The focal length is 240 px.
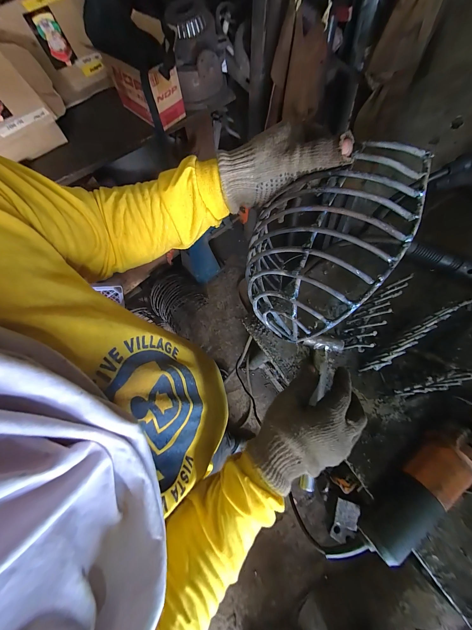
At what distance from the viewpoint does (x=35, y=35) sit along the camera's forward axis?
691mm

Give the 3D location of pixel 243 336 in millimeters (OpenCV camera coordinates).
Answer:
(41, 124, 1350)

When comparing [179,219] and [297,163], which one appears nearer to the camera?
[297,163]

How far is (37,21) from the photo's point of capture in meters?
0.68

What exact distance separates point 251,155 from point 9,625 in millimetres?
367

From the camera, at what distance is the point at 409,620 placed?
0.96 metres

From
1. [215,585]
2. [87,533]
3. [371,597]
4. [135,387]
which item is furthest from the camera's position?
[371,597]

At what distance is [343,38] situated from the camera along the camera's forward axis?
0.76 meters

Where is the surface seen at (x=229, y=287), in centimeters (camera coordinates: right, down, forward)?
(-4.1, -16.8, 143.3)

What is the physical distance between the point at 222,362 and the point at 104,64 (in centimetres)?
126.0

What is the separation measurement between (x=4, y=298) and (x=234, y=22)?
1.13 metres

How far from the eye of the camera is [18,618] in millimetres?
119

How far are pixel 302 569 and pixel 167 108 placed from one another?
5.938 feet

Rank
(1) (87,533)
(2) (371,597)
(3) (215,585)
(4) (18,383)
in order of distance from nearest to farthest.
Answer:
(4) (18,383)
(1) (87,533)
(3) (215,585)
(2) (371,597)

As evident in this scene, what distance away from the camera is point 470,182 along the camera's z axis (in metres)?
0.48

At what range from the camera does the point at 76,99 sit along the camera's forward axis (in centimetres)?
80.1

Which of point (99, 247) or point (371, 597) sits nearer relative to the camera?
point (99, 247)

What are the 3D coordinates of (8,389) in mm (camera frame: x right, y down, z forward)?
(-116, 38, 121)

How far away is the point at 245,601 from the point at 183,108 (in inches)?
75.35

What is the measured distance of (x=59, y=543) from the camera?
139 mm

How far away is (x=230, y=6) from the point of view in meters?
0.76

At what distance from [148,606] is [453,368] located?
46.7 centimetres

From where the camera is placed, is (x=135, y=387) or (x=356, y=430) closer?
(x=135, y=387)
